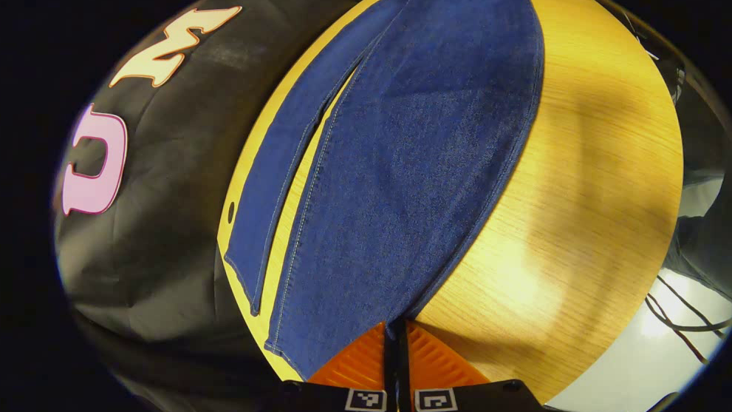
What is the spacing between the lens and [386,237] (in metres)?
0.149

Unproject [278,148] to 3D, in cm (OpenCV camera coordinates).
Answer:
(-13.4, -9.9, 33.8)

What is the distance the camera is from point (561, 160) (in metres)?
0.084

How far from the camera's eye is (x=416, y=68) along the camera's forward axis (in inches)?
6.44

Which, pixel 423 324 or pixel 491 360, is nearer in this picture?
pixel 491 360

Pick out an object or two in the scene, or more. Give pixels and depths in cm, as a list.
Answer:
- wooden table (580, 219): 7.3 cm

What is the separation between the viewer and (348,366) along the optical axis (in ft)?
0.272

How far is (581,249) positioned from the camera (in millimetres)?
70

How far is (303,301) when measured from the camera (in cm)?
20.7

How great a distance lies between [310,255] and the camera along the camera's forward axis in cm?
20.8

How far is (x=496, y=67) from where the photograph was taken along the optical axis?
0.114 m

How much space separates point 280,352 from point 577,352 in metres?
0.299

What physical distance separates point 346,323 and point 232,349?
722 mm

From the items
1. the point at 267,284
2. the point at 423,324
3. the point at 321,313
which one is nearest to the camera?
the point at 423,324

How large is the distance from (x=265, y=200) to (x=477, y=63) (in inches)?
12.03

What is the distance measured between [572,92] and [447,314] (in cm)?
16.0

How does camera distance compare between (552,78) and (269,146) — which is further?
(269,146)

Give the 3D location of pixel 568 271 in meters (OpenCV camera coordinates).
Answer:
(0.085, 0.030, 0.072)
